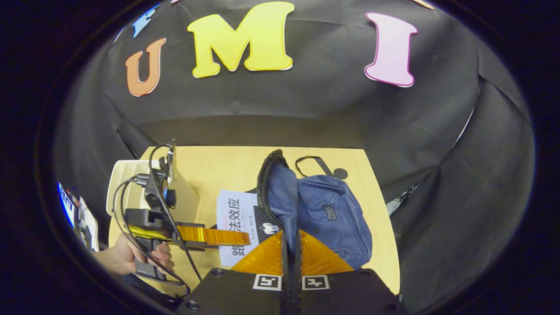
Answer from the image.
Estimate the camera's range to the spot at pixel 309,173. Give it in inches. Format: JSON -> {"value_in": 21.7}
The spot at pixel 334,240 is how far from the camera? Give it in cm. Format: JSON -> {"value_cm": 33.8}
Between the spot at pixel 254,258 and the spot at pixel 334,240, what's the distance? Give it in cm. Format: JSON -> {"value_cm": 33.2}
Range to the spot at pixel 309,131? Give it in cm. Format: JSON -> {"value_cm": 56.6}
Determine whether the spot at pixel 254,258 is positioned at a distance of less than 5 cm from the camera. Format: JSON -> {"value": false}
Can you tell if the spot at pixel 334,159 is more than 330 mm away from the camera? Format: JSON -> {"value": true}
